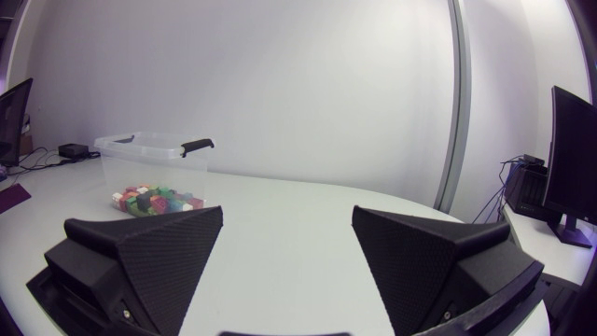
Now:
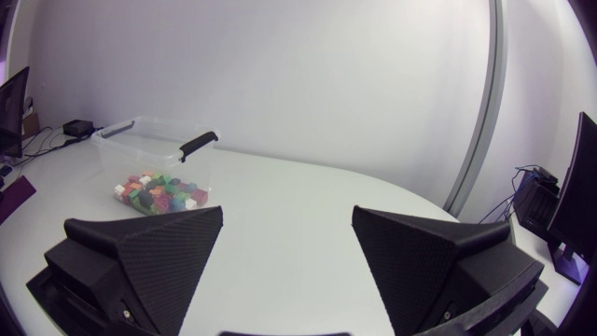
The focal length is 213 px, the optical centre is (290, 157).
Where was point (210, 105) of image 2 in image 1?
[203, 129]
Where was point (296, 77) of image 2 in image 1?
[281, 100]
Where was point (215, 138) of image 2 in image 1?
[211, 145]
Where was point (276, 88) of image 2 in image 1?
[264, 111]
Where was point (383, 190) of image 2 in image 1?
[372, 197]
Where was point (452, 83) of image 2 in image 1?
[426, 92]
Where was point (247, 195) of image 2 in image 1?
[241, 205]
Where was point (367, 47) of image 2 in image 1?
[343, 68]
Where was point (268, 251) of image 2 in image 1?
[264, 246]
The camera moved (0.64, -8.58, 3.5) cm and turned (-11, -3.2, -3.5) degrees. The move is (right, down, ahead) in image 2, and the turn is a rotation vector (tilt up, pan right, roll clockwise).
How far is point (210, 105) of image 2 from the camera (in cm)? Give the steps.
In image 1: (203, 129)
Lens distortion: too large to triangulate
Depth by eye ≈ 73.8 cm
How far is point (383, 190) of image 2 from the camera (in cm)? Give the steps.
In image 1: (372, 197)
Lens distortion: too large to triangulate
Depth by eye ≈ 64.9 cm
